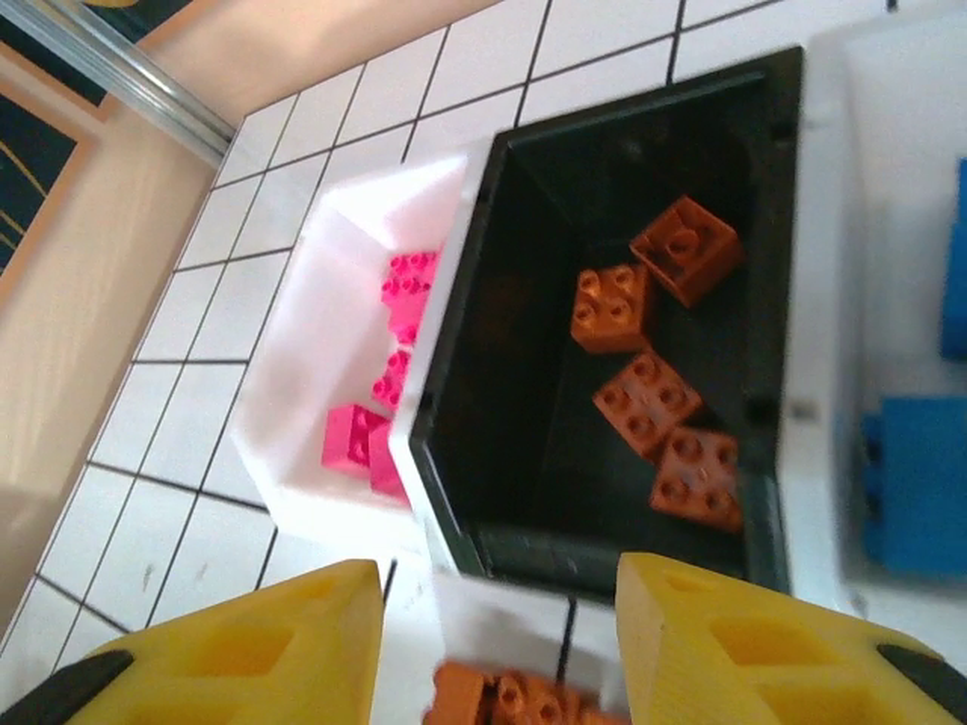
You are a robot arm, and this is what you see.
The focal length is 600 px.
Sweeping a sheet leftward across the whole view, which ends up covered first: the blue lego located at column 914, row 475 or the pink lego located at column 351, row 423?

the blue lego

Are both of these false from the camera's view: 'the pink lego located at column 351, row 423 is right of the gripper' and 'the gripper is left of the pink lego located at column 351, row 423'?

yes

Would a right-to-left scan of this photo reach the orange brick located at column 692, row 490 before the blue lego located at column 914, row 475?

no

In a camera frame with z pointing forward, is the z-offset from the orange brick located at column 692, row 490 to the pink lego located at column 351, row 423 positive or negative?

positive

